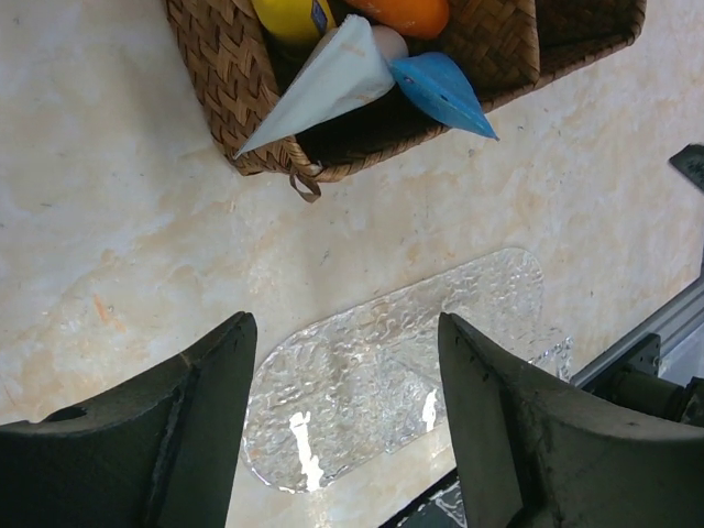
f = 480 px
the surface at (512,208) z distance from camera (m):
0.387
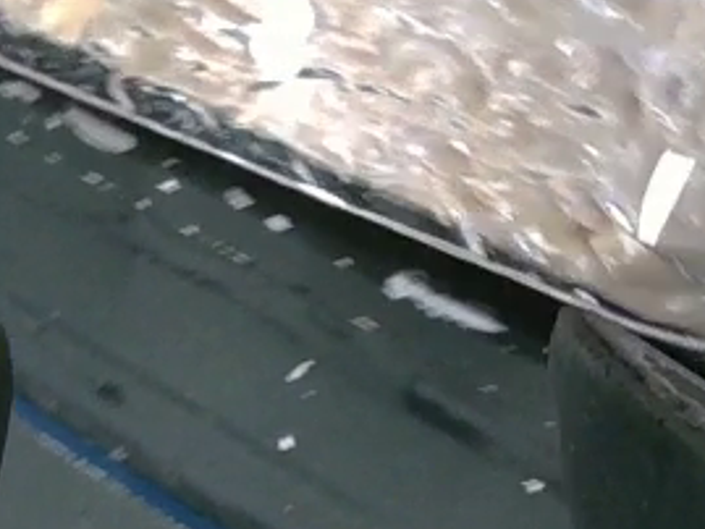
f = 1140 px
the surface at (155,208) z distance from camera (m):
0.182
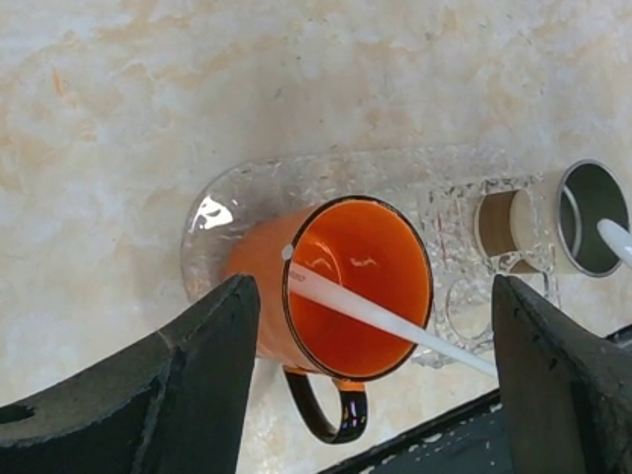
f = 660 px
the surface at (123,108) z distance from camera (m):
0.358
